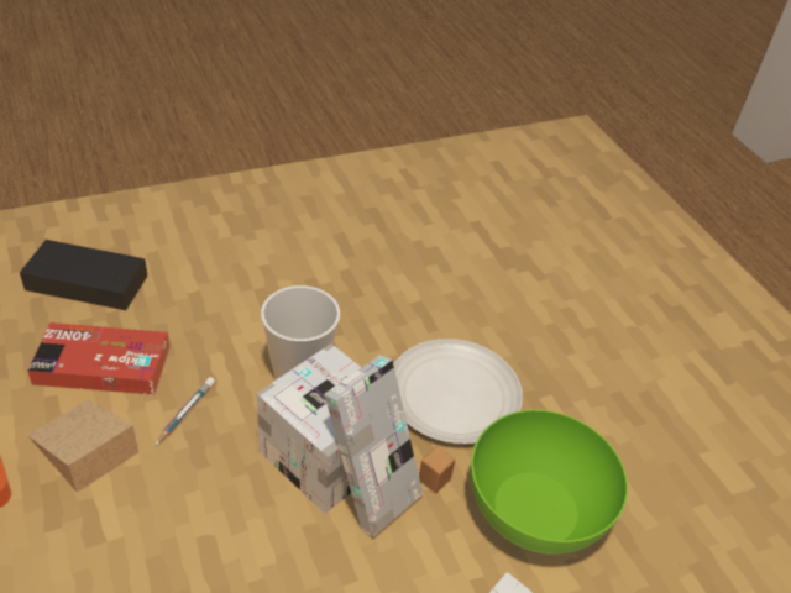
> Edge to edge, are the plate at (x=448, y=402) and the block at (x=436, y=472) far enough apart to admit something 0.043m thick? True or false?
False.
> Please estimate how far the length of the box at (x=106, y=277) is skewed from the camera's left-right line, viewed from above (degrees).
11°.
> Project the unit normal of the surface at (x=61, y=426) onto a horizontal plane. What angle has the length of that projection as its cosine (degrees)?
64°.
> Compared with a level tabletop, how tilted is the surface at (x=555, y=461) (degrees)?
49°.
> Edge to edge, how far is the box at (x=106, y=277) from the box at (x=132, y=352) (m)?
0.052m.
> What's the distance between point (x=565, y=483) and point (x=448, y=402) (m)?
0.160m.
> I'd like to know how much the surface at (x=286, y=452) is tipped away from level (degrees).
90°.
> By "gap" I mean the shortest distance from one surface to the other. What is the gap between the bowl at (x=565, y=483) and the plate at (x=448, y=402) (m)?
0.024m.
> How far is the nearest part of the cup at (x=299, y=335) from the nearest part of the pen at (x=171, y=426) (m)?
0.067m.
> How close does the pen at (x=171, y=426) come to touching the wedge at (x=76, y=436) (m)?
0.018m.
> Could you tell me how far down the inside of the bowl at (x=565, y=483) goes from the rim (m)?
0.065m.
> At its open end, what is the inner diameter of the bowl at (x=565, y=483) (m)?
0.151m.
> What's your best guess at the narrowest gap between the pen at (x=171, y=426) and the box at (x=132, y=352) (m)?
0.040m.
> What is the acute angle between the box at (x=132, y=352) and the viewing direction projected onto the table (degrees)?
88°.
